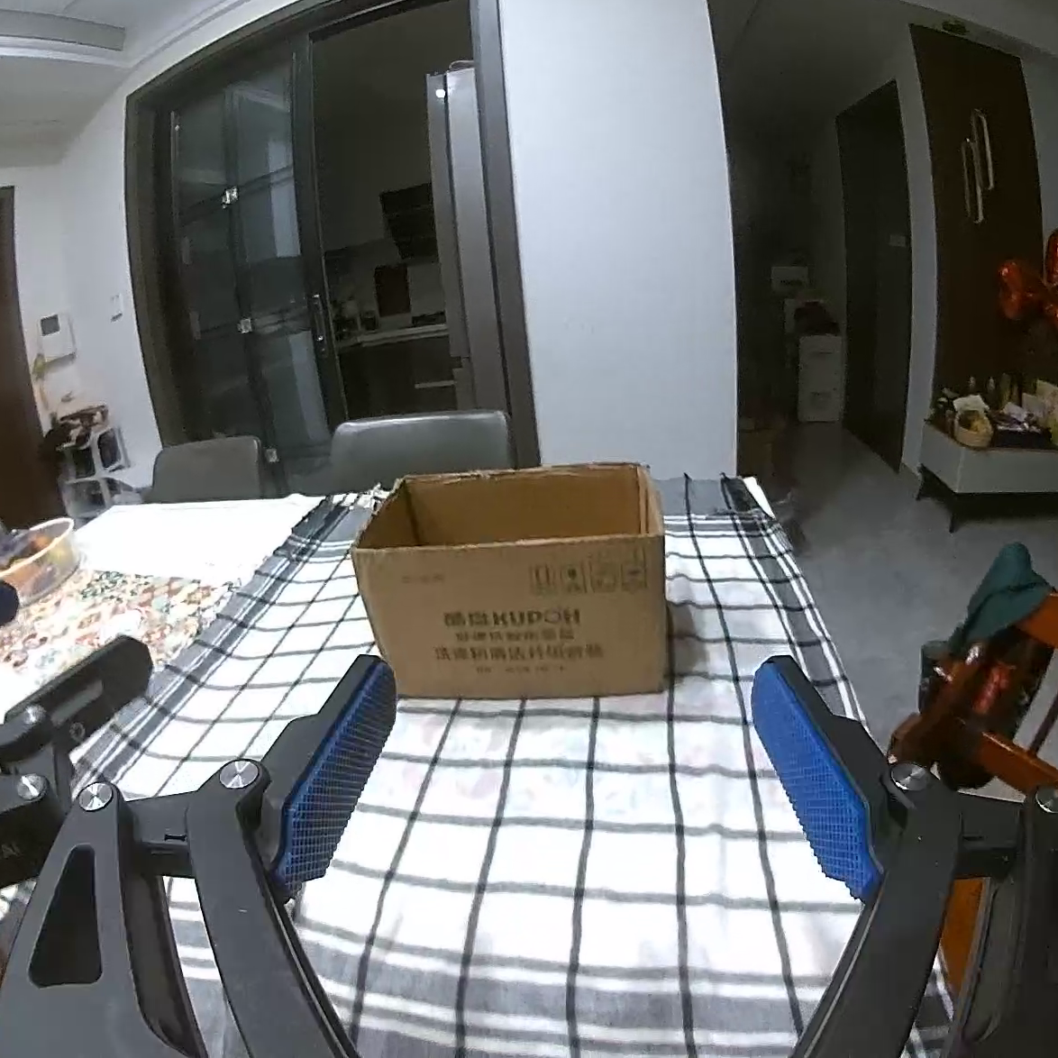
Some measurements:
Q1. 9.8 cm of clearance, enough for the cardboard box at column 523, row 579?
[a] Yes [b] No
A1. b

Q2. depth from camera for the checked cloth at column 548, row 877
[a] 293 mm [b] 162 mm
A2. a

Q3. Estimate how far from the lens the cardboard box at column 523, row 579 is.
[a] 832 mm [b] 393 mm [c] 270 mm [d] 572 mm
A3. b

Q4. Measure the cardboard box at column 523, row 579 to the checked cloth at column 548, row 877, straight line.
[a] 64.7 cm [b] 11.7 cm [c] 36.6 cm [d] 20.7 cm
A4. d

